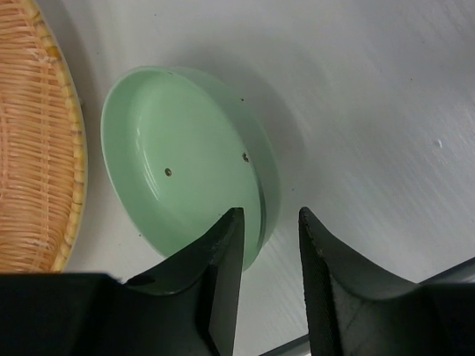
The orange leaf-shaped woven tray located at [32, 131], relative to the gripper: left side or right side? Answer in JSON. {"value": "left"}
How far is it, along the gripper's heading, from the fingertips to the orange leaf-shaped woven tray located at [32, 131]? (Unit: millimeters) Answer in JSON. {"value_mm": 84}
